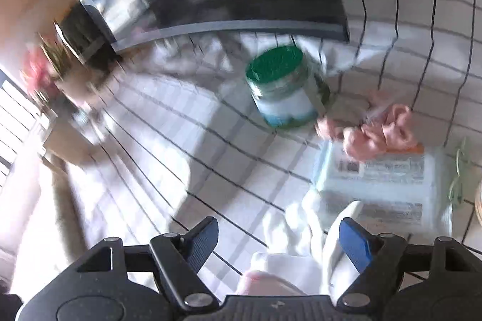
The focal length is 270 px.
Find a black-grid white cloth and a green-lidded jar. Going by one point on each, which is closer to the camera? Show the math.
Black-grid white cloth: pixel (453, 15), depth ≈ 20.9 cm
Green-lidded jar: pixel (290, 94), depth ≈ 26.5 cm
Comparison: 20.9 < 26.5
Closer to the camera: black-grid white cloth
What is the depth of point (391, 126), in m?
0.232
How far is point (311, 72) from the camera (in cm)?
26.6
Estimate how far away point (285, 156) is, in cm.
30.9
